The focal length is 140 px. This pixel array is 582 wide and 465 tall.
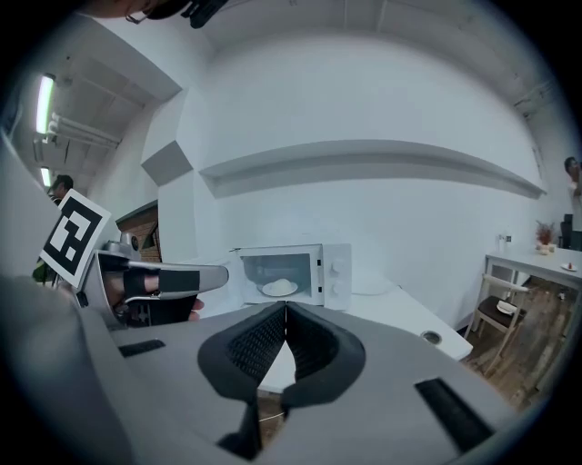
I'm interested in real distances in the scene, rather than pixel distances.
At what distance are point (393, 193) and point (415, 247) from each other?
1.124 feet

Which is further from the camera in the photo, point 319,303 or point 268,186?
point 268,186

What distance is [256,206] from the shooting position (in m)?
0.80

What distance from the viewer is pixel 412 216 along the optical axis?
0.64 metres

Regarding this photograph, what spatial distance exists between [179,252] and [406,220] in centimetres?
135.4

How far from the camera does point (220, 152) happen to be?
667 mm

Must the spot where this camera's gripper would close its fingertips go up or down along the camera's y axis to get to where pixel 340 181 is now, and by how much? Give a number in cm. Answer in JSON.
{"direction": "up", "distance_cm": 33.7}

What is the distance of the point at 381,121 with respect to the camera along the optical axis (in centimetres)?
51.5

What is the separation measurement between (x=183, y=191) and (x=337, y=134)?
908 millimetres

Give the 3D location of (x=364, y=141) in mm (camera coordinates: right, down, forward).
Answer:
(361, -446, 556)

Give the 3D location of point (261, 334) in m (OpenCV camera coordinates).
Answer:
(-0.018, 0.064, 0.073)

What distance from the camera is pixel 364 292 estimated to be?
0.54 meters

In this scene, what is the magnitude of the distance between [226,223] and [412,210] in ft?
3.75

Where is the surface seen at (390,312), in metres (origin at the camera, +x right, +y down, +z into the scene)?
(0.346, 0.281, 0.373)

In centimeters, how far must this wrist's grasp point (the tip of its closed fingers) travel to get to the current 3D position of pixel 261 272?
68.2

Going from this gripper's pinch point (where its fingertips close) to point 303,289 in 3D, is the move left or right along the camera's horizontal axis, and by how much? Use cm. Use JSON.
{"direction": "right", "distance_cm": 6.0}

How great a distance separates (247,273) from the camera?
24.01 inches

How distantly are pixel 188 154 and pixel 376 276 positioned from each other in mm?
1276

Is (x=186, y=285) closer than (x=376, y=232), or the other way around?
(x=186, y=285)

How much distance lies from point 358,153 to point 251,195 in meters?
0.68

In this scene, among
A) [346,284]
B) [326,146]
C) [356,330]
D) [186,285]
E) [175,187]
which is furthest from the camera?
[175,187]

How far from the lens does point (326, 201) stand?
73.2 cm

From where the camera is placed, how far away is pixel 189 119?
1.899 ft

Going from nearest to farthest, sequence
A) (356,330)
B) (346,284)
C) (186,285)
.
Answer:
(356,330) < (186,285) < (346,284)

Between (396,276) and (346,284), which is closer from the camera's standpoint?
(346,284)

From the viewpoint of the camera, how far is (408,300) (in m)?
0.41

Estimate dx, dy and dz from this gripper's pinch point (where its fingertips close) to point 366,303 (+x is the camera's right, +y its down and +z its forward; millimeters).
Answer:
(301, 228, 356)
